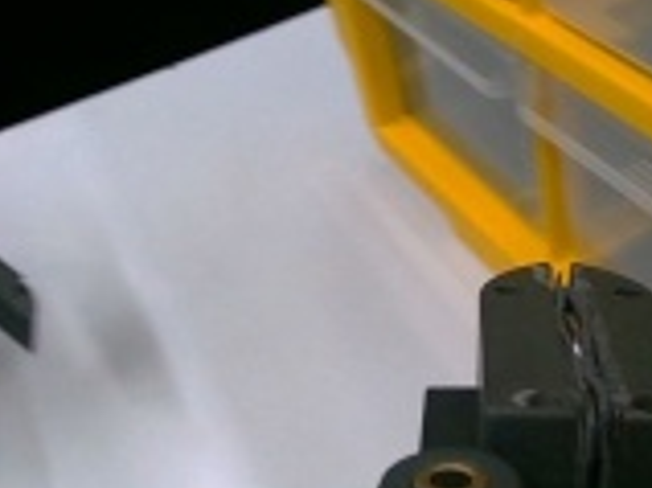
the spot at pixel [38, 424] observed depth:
35.0 cm
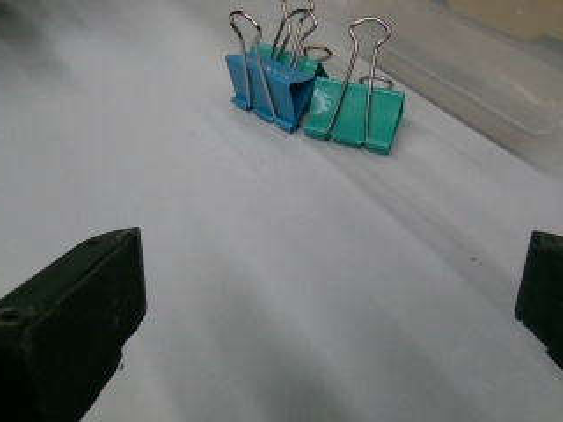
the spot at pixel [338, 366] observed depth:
12.7 cm
